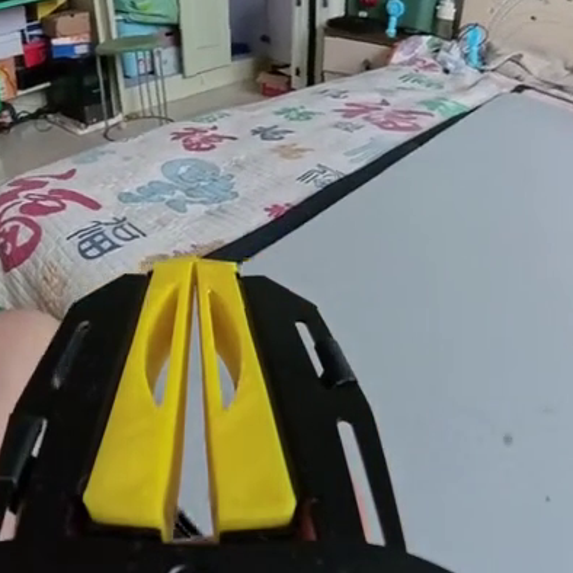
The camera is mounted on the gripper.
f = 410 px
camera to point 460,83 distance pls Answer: Roughly 131.0 cm from the viewpoint.
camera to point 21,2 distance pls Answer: Roughly 171.4 cm from the viewpoint.
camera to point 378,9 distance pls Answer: Roughly 214.0 cm from the viewpoint.
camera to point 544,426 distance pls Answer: Roughly 28.2 cm from the viewpoint.
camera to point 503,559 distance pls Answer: Roughly 20.7 cm from the viewpoint.
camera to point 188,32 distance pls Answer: Roughly 257.7 cm from the viewpoint.
